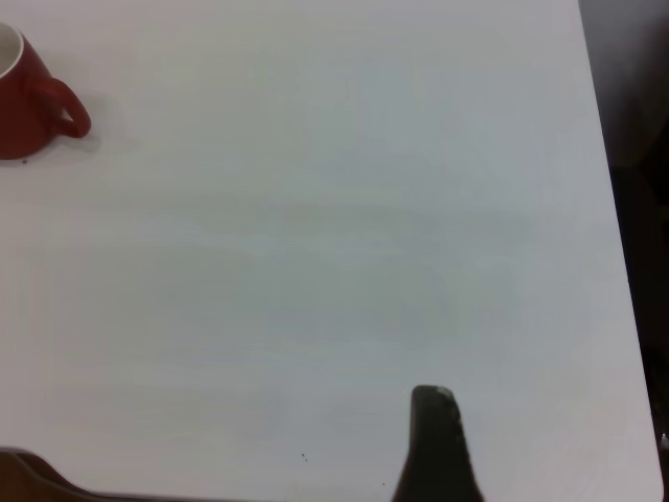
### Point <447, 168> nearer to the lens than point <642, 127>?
yes

